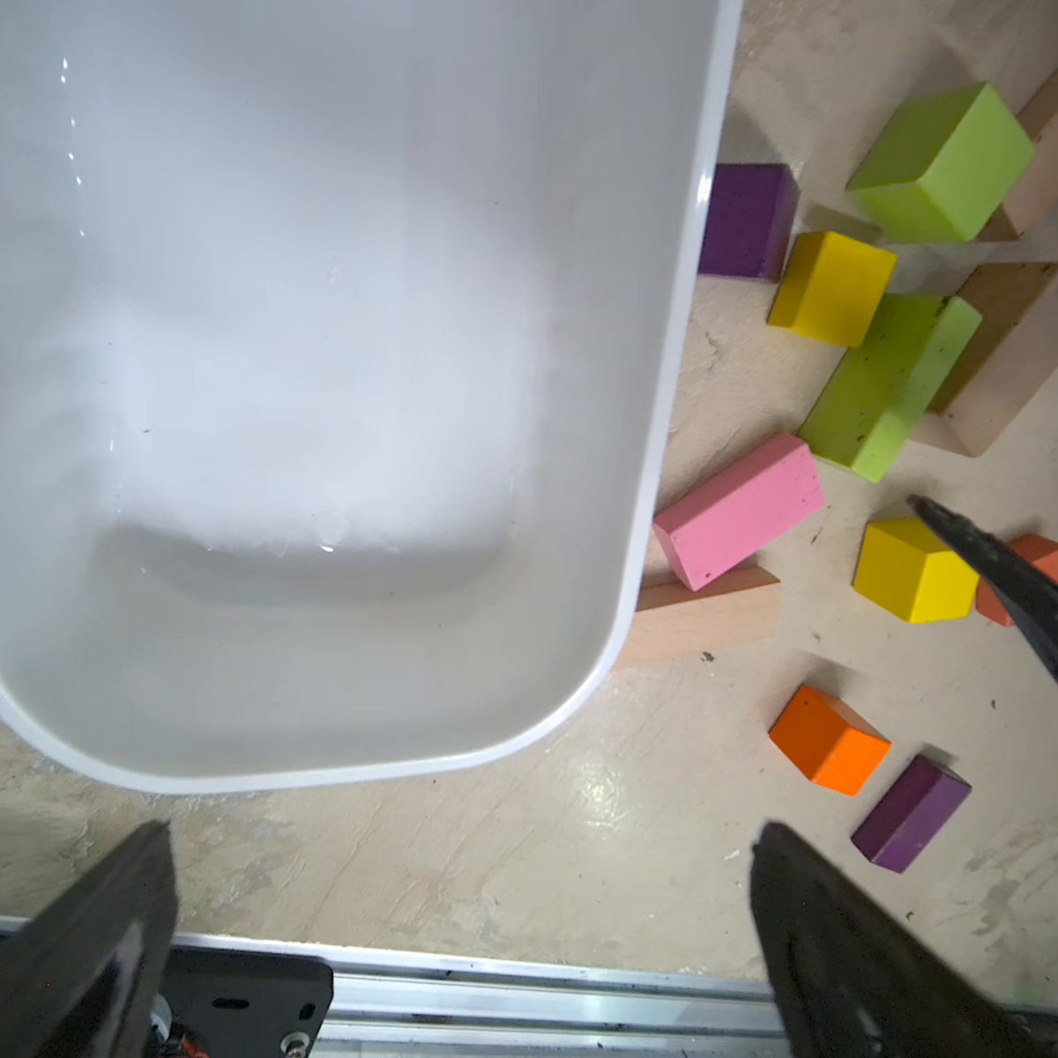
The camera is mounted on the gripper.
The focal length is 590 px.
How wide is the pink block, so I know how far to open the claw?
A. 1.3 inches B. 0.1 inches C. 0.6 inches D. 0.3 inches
A.
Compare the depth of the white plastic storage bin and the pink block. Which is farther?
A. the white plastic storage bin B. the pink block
B.
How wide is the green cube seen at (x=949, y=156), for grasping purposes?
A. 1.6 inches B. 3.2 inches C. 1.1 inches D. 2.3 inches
A.
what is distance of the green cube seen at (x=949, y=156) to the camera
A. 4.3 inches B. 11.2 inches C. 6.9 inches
C.
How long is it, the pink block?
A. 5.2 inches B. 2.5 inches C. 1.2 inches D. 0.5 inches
B.
